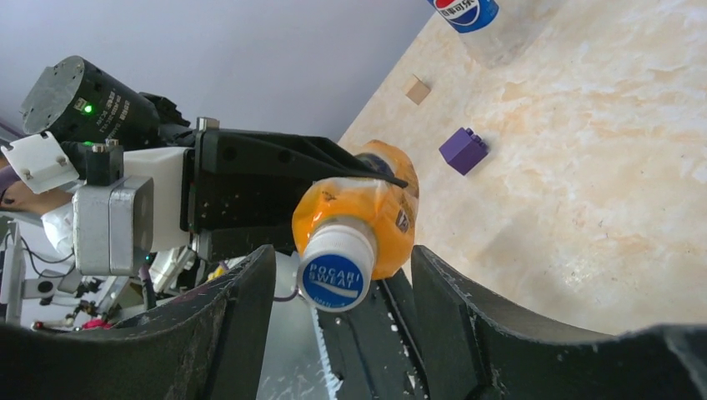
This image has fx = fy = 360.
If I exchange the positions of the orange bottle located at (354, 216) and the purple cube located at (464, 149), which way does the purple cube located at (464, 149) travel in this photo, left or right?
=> Left
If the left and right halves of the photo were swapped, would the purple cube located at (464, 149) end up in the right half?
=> No
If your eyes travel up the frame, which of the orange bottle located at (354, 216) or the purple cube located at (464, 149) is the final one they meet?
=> The purple cube
